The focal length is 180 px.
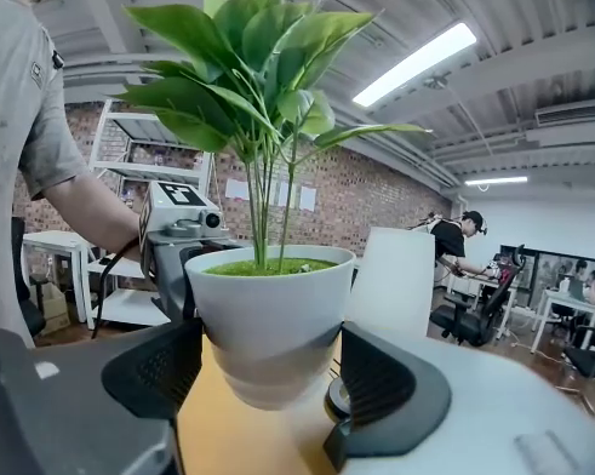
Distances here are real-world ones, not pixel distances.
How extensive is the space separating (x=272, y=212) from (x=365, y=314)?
6.761ft

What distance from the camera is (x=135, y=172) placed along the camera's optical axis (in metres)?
1.273

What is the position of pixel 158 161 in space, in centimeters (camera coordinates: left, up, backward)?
(136.2, 76.3, -143.1)

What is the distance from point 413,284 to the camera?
0.869ft

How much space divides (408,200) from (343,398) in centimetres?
387.1

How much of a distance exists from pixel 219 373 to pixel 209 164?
4.706 feet

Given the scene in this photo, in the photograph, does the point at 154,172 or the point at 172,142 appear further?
the point at 172,142

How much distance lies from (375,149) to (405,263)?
10.641 feet

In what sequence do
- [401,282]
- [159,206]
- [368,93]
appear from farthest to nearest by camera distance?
[368,93] → [401,282] → [159,206]

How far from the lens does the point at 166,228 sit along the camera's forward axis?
17.0 cm

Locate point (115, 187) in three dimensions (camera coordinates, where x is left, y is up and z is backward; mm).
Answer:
(1995, 565, -1416)

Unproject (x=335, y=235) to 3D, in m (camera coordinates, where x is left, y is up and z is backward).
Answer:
(-0.555, 0.026, -2.721)

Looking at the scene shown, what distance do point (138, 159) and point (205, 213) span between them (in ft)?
7.455

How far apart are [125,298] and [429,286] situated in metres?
2.367

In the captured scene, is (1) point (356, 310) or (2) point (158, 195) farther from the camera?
(1) point (356, 310)

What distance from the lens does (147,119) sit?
1037 mm

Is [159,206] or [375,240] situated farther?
[375,240]

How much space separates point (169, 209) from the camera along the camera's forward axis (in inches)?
6.59

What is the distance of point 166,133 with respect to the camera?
1.390 m

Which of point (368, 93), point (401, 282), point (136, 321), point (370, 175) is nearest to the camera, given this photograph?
point (401, 282)

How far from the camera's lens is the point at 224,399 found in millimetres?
291

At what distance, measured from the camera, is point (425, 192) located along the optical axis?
3671 millimetres

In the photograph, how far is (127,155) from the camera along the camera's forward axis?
1.411 m
